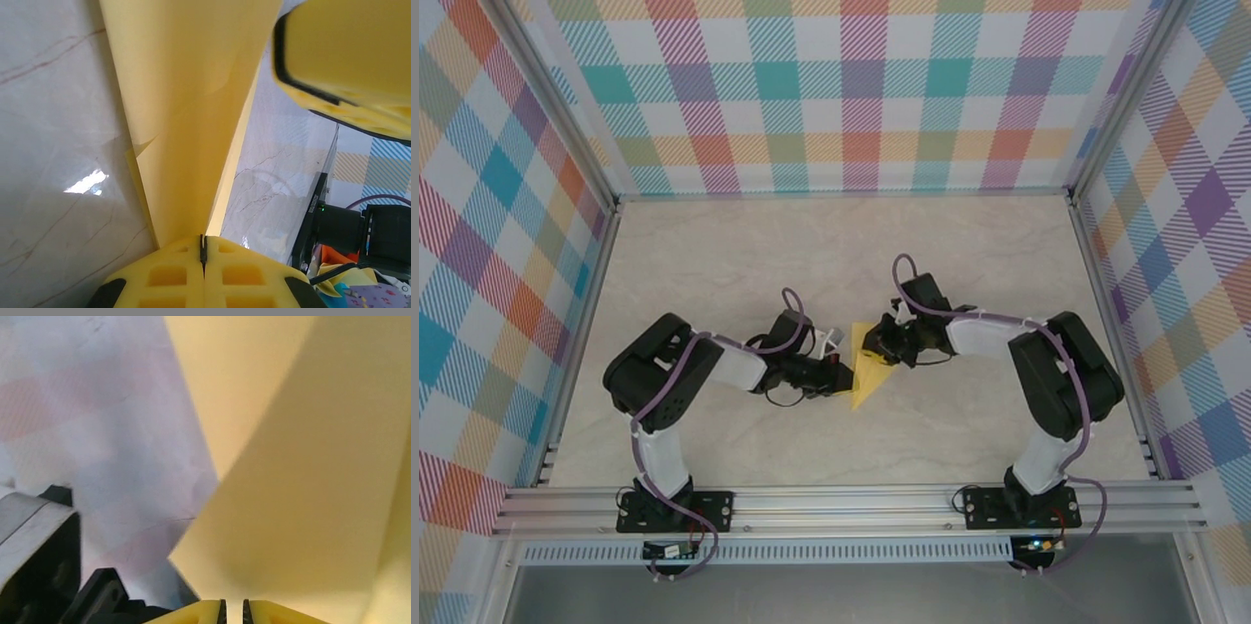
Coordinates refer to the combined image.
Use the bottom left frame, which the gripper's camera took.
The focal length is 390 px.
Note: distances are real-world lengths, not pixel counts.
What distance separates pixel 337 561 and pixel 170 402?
0.074m

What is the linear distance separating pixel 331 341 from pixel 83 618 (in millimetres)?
149

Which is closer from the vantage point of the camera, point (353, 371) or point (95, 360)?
point (353, 371)

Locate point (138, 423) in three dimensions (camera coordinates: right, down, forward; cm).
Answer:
(-2.6, -1.8, 15.4)

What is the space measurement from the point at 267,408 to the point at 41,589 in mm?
83

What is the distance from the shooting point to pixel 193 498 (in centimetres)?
14.6

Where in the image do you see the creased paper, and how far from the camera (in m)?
(344, 451), 0.089 m

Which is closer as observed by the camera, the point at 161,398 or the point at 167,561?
the point at 161,398

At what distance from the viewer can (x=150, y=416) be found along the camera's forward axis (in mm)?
146

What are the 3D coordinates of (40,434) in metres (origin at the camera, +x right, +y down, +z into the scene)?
(-0.103, -0.022, 0.250)

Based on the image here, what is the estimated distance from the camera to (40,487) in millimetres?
301

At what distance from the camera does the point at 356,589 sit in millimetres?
99

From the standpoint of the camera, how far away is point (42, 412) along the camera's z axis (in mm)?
231

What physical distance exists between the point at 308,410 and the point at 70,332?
0.387ft

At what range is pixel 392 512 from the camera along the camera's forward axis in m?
0.086

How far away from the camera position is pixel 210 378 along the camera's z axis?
112 millimetres

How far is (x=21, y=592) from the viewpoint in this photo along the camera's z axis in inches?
4.17

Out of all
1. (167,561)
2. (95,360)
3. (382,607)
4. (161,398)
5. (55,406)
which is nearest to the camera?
(382,607)
